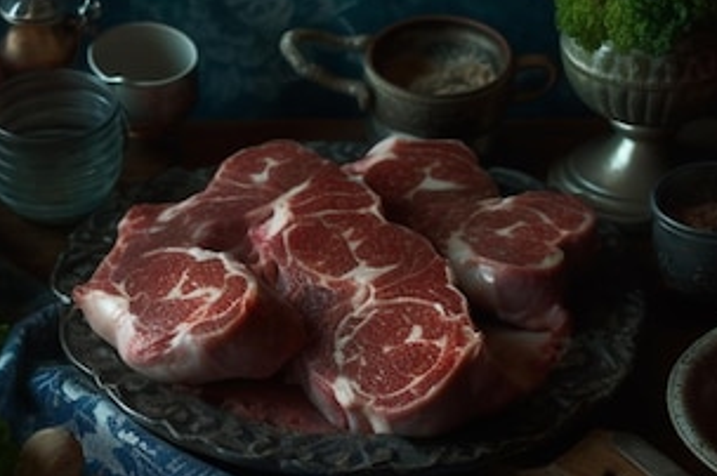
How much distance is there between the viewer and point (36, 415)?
2055mm

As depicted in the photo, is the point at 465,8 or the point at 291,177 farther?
the point at 465,8

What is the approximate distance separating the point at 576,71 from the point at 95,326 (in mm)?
726

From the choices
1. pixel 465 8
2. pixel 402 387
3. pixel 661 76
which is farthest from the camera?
pixel 465 8

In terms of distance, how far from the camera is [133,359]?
6.55 ft

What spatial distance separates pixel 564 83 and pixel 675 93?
52 centimetres

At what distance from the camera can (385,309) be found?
6.60 feet

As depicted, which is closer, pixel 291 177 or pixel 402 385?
pixel 402 385

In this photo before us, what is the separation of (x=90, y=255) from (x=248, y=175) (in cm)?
23

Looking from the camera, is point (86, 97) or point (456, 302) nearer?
point (456, 302)

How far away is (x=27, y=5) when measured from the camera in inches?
95.4

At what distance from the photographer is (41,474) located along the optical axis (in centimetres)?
188

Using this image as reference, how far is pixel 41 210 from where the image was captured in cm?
233

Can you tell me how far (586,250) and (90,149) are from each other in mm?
657

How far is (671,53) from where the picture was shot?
2.23m

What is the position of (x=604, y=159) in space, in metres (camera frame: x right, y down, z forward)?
(0.34, -0.11, 2.42)

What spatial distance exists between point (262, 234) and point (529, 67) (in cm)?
55

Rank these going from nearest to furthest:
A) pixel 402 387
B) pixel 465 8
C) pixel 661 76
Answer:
pixel 402 387
pixel 661 76
pixel 465 8

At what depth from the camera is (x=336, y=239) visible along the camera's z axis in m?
2.11

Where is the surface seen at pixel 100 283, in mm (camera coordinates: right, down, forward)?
(-309, 55, 2088)

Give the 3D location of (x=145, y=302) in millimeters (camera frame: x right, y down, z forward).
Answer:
(-248, 75, 2032)

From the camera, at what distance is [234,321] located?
193 centimetres

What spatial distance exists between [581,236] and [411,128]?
355mm
